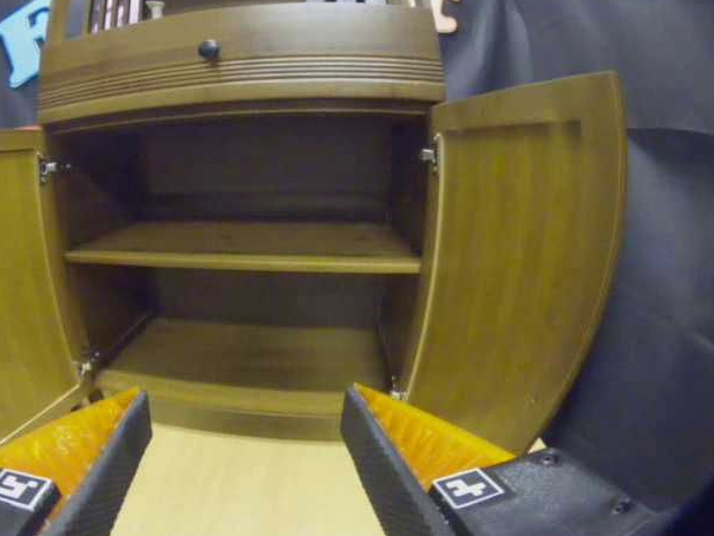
Question: Looking at this photo, what's the depth of the brown shoe cabinet @ [241, 69], in centimetres? Leave out the unit.
Answer: 37.7

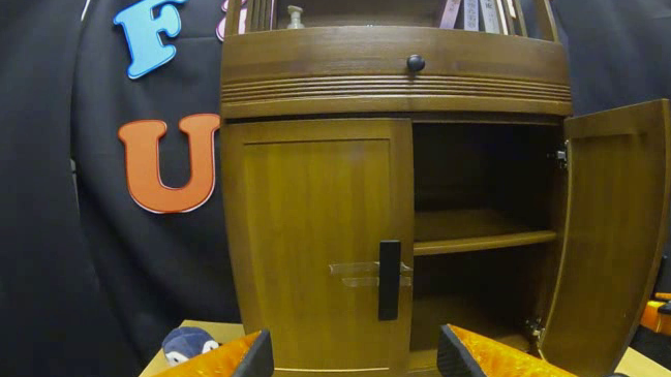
Question: Looking at this photo, what's the depth of the shoe cabinet @ [389, 154], in centimetres? Leave out the unit.
Answer: 45.4

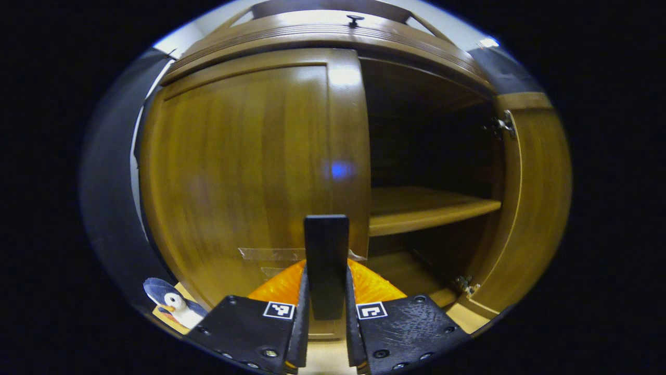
Question: Looking at this photo, what's the depth of the dark upright handle @ [326, 255], in centimetres? Leave out the unit.
Answer: 11.2

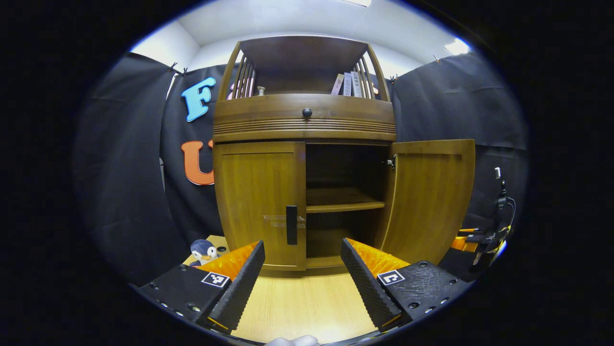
Question: Looking at this photo, what's the depth of the toy penguin @ [203, 250], in centimetres? Leave out the unit.
Answer: 37.9

